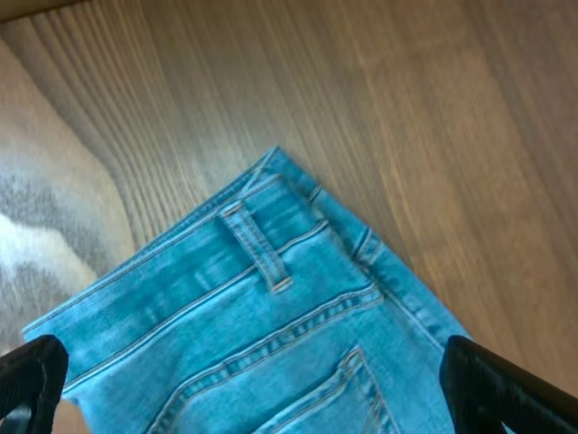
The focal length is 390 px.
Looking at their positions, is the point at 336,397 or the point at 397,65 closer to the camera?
the point at 336,397

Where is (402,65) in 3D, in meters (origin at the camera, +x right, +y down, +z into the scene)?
(0.082, -0.110, 0.291)

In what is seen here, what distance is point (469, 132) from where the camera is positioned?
29.3 cm

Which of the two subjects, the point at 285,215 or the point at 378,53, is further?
the point at 378,53

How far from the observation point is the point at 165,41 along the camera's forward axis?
0.865 ft

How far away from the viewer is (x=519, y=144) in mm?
298

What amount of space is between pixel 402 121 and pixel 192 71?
15.2 cm

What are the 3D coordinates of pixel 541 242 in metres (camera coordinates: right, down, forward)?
(0.179, 0.019, 0.292)

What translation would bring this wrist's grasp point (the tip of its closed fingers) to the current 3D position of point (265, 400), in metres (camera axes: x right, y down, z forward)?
(-0.006, 0.084, 0.155)

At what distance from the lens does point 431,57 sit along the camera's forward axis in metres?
0.30

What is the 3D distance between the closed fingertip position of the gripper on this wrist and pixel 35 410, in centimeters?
4.9

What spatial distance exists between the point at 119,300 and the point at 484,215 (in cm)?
25.6

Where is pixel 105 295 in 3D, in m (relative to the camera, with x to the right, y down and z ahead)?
(-0.117, 0.050, 0.239)

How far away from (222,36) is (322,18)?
0.07 metres

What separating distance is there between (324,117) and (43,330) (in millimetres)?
231

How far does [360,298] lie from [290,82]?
0.16 meters

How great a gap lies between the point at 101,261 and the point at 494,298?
0.873ft

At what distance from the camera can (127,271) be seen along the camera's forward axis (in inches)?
9.57

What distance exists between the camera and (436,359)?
27.0cm

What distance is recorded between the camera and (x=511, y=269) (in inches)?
11.26

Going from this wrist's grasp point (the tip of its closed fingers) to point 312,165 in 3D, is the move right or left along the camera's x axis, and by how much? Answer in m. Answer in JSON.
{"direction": "right", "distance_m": 0.024}

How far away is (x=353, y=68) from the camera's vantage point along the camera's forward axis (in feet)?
0.93

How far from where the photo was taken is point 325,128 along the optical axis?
0.28 m

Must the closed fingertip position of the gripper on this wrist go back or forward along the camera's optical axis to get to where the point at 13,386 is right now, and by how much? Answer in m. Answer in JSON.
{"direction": "back", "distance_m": 0.023}

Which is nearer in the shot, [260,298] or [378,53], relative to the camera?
[260,298]
